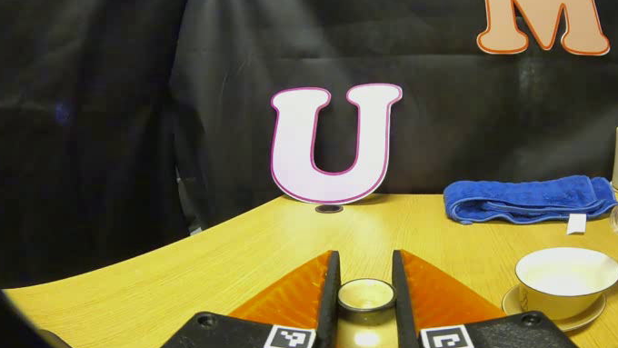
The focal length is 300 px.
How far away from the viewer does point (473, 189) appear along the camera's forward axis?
1.910 feet

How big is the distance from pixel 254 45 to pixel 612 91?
1.06 meters

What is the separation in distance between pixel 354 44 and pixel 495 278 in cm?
70.3

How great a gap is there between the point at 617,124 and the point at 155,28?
1381 mm

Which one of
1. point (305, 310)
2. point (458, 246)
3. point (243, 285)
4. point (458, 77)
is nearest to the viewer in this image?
point (305, 310)

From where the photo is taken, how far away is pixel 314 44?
748mm

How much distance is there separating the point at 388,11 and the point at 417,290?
76.1cm

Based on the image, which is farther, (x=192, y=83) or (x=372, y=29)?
(x=192, y=83)

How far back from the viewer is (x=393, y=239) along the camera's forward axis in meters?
0.46

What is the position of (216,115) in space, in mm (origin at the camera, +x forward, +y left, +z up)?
(797, 272, 177)

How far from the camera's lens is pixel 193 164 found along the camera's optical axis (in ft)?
2.71

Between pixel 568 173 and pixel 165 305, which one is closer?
pixel 165 305

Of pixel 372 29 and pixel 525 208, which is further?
pixel 372 29

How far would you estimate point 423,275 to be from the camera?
0.401ft

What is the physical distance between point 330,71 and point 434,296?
2.460 ft

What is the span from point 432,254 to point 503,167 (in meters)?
0.43

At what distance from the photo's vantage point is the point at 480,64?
0.57m

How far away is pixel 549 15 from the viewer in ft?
1.39

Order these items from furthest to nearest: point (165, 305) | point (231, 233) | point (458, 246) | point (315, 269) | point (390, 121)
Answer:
point (390, 121) > point (231, 233) > point (458, 246) > point (165, 305) > point (315, 269)

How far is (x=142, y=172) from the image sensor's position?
0.73 meters

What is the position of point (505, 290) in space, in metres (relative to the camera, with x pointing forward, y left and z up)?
(0.247, -0.203, -0.162)

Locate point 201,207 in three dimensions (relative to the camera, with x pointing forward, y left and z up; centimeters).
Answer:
(85.3, 33.3, -12.7)

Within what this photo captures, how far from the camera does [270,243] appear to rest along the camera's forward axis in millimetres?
471
